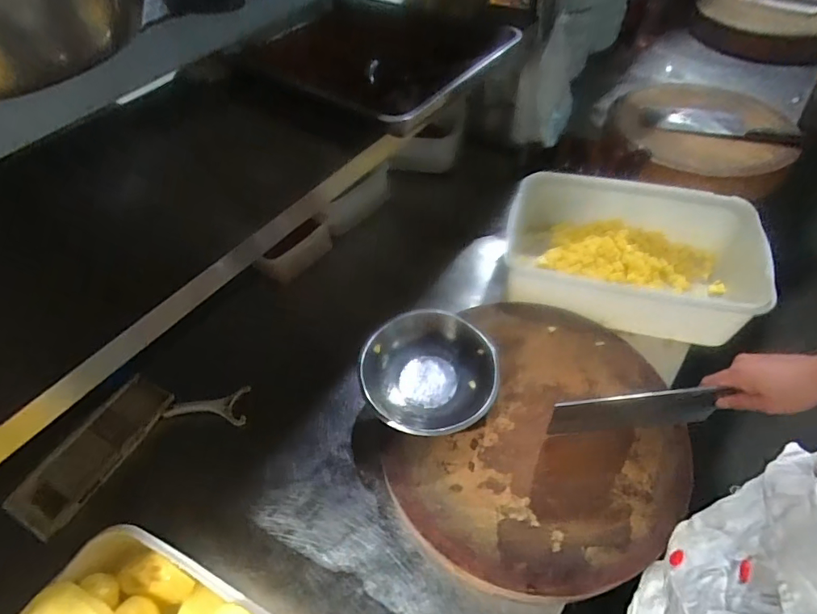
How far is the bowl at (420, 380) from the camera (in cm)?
71.4
